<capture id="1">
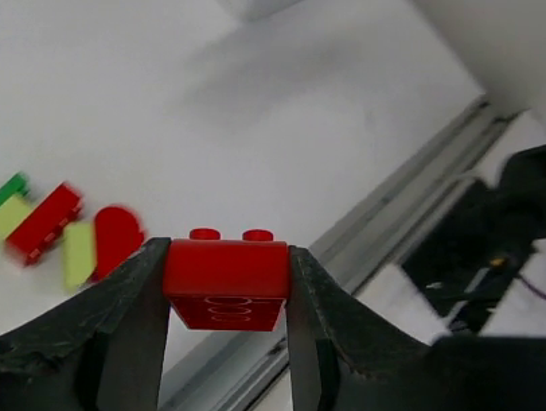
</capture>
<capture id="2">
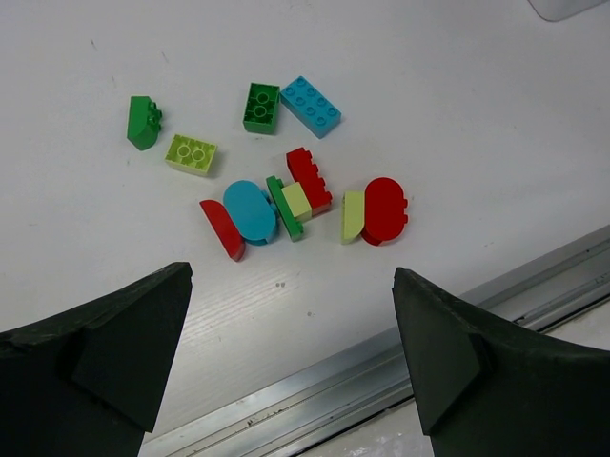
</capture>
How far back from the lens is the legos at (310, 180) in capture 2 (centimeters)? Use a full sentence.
The z-distance from the camera to the legos at (310, 180) in capture 2 is 37 cm.
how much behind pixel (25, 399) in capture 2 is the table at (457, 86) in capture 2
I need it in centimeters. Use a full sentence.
The range offset of the table at (457, 86) in capture 2 beyond pixel (25, 399) in capture 2 is 36 cm.
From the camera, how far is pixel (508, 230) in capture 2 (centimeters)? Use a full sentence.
Measured from the camera, pixel (508, 230) in capture 2 is 39 cm away.
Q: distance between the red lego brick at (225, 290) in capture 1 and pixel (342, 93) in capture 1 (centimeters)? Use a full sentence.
The red lego brick at (225, 290) in capture 1 and pixel (342, 93) in capture 1 sit about 52 cm from each other.
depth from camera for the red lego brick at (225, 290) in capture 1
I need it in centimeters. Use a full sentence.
The red lego brick at (225, 290) in capture 1 appears at a camera distance of 13 cm.
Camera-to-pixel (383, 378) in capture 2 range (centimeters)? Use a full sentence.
The camera sees pixel (383, 378) in capture 2 at a depth of 36 cm.
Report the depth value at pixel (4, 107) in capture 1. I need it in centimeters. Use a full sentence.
Pixel (4, 107) in capture 1 appears at a camera distance of 43 cm.
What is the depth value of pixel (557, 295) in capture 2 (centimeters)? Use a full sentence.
Relative to the camera, pixel (557, 295) in capture 2 sits at a depth of 38 cm.
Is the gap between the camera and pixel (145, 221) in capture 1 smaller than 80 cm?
yep
